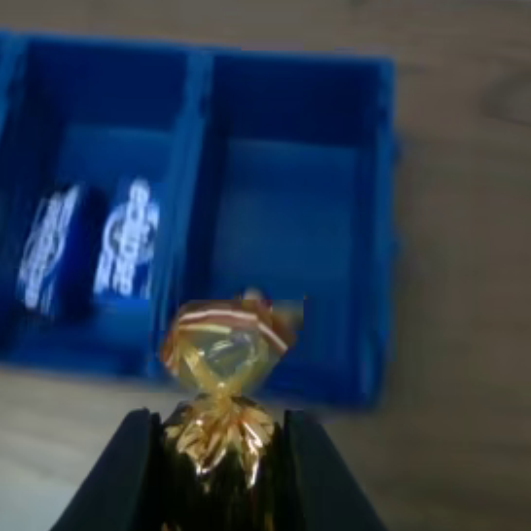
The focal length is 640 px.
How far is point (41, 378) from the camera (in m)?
0.341
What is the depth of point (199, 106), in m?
0.314
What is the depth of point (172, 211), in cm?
29.0
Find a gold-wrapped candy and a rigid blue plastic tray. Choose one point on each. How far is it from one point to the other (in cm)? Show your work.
Gold-wrapped candy: at (230, 337), depth ≈ 9.5 cm
Rigid blue plastic tray: at (18, 113), depth ≈ 33.0 cm
Difference across the image ≈ 13.4 cm
Depth difference = 33.0 - 9.5 = 23.5 cm
Straight-line distance = √(difference across the image² + depth difference²) = √(13.4² + 23.5²) = 27.1 cm
